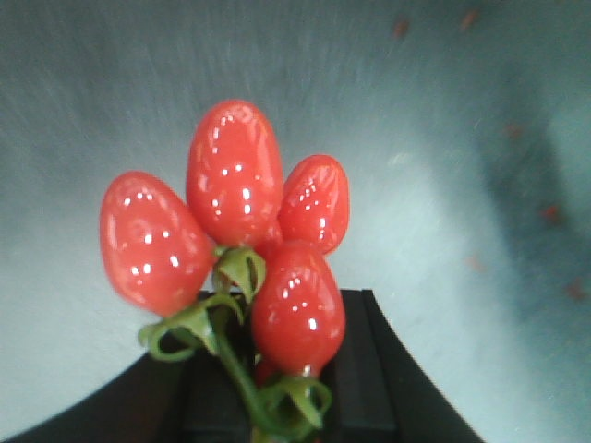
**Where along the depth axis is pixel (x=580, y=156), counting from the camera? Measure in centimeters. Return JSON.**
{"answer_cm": 31.8}

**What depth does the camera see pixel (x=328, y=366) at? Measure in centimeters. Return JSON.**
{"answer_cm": 8.3}

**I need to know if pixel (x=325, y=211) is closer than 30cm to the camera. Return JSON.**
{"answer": true}

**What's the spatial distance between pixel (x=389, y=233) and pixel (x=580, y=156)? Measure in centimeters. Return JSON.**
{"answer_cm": 14.9}

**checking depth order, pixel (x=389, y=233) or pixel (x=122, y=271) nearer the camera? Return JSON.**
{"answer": "pixel (x=122, y=271)"}

